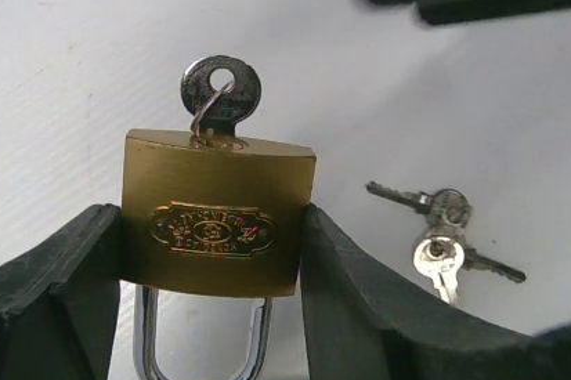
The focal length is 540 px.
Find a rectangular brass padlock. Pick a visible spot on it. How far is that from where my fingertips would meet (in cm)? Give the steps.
Where the fingertips would meet: pixel (211, 214), depth ≈ 15.0 cm
Rectangular brass padlock: pixel (214, 202), depth ≈ 12.5 cm
Forward = object depth − fingertip depth = 12.5 − 15.0 = -2.5 cm
Right of the fingertips ≈ 0.1 cm
Down from the fingertips ≈ -0.5 cm
Straight-line distance = √(forward² + right² + down²) = √((-2.5)² + 0.1² + (-0.5)²) = 2.6 cm
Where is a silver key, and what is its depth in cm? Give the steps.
Position in the image: (438, 257)
Edges: (413, 263), (456, 271)
Size in the image = √((456 − 413)² + (271 − 263)²) = 44 px
True size ≈ 1.8 cm
Distance = focal length × true size ÷ size in the image = 540 × 1.8 ÷ 44 = 22.1 cm
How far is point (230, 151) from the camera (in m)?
0.12
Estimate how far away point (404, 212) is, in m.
0.23
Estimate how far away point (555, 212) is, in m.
0.23
